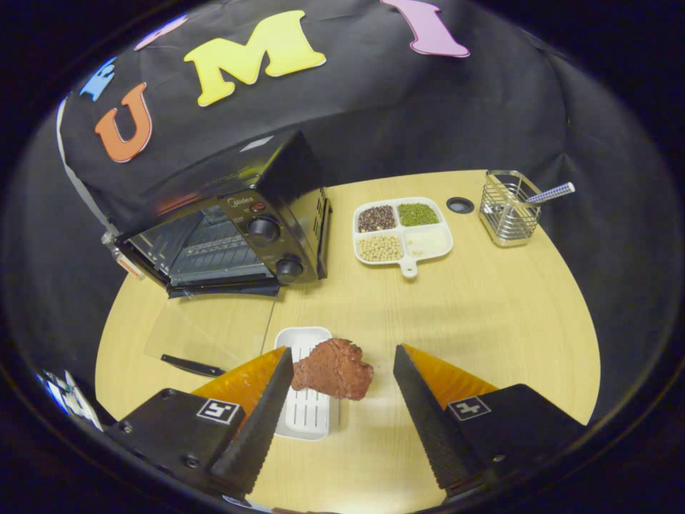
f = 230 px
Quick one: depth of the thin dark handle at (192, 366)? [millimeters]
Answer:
~241 mm
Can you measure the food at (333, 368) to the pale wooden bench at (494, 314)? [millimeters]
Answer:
~227 mm
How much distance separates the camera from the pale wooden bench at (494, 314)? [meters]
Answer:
~0.253 m
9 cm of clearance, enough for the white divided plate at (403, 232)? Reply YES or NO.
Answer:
NO
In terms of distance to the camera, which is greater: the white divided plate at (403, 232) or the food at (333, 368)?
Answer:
the white divided plate
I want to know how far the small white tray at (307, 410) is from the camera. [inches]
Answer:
~8.0 in
